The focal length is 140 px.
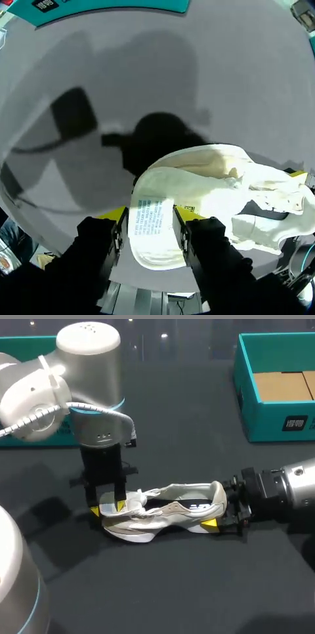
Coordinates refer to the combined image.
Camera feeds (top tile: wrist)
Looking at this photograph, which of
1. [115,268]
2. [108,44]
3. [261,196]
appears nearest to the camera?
[108,44]

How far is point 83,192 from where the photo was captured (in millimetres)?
196

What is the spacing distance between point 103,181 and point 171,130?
120mm

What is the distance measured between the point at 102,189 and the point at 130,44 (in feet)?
0.716

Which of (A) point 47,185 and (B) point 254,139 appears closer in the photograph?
(B) point 254,139

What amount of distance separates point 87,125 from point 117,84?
0.226 feet

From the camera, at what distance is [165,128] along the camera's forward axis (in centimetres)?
17.1

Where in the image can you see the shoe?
(227, 190)

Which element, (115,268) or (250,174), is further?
(115,268)

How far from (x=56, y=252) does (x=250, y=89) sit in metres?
0.577

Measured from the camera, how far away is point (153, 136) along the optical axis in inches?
6.83

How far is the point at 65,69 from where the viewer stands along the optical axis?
0.153m

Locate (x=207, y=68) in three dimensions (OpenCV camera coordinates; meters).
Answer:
(0.068, -0.120, 0.150)

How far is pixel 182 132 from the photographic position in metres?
0.171

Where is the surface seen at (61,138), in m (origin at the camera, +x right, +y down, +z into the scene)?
(-0.150, -0.030, 0.178)

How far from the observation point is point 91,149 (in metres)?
0.180

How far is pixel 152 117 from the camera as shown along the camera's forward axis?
168 millimetres

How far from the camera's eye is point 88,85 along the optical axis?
0.526 feet
